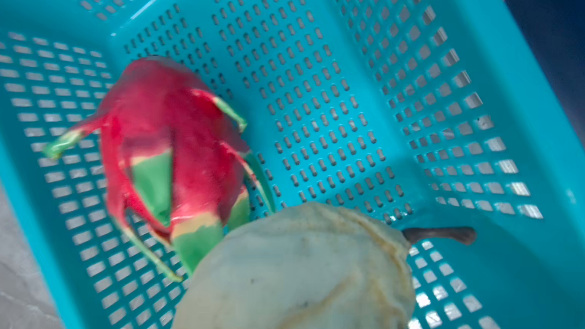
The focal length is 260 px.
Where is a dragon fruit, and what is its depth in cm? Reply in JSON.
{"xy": [178, 158], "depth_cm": 14.6}
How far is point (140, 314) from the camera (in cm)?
17.6
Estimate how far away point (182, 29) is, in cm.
23.5
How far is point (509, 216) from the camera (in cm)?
12.8
